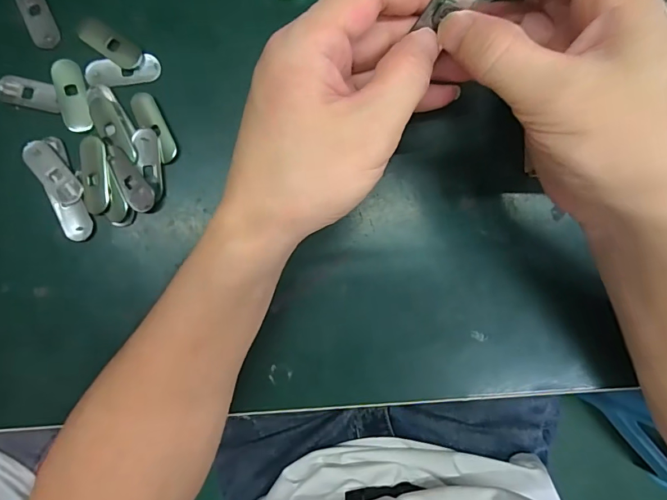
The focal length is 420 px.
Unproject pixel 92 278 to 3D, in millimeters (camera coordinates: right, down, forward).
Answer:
(-160, 19, 273)

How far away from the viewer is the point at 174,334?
190mm

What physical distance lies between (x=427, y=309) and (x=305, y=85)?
173 mm

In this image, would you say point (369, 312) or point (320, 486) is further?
point (320, 486)

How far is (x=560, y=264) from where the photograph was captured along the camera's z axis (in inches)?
11.11

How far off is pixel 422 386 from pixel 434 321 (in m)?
0.042

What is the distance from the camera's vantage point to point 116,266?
0.274 metres

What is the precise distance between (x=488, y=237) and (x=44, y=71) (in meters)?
0.317

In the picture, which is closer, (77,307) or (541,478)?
(77,307)

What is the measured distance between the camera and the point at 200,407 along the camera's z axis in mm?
214

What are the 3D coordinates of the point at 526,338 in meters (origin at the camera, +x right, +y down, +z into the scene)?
(0.126, 0.057, 0.282)

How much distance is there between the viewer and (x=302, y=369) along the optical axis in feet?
0.906

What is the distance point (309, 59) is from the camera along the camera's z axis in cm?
15.8

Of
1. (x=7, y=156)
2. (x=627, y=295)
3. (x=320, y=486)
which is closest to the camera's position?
(x=627, y=295)

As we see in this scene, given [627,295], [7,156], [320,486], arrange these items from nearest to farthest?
[627,295] → [7,156] → [320,486]

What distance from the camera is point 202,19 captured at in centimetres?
27.8

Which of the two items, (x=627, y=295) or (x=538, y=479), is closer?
(x=627, y=295)

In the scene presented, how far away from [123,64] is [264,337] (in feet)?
0.674

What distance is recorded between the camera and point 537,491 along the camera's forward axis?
39.0 cm

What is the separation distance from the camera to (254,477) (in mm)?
417

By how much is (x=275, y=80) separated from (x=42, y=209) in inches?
8.06

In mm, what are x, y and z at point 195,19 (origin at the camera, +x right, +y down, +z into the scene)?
(-95, -158, 278)
